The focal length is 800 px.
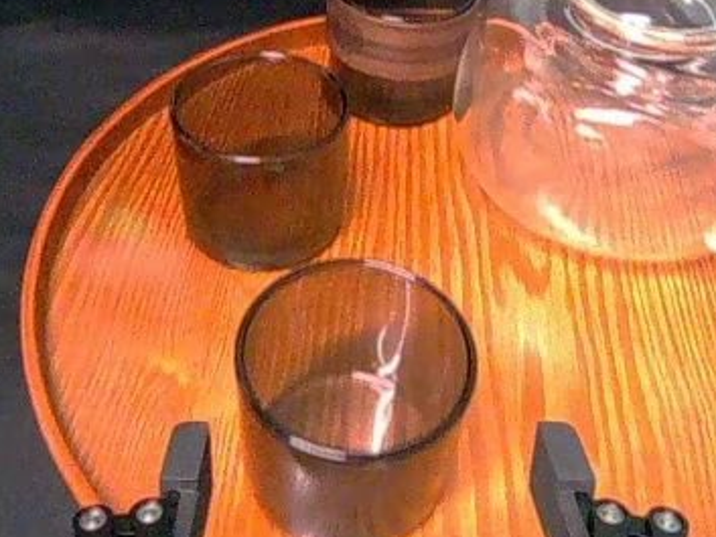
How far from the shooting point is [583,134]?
291 mm

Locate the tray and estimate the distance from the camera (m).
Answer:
(704, 377), 0.289 m

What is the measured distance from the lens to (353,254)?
12.68 inches

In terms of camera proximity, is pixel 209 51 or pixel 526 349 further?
pixel 209 51

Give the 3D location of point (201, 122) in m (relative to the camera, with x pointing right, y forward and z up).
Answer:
(-0.063, 0.319, 0.059)

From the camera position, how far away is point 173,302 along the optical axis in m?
0.301

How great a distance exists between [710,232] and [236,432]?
18.3cm

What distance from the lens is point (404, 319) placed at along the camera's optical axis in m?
0.251

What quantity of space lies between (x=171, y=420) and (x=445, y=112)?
7.85 inches

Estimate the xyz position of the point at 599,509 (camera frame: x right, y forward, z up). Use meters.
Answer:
(0.046, 0.158, -0.046)

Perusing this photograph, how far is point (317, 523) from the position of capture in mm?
229

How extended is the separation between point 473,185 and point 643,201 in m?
0.082

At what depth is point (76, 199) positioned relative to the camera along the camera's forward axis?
1.088 ft

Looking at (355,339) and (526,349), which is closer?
(355,339)

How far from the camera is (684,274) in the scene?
1.056 feet

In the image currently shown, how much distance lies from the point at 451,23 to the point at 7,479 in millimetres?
243

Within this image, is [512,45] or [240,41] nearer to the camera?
[512,45]

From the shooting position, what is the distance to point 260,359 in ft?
0.797
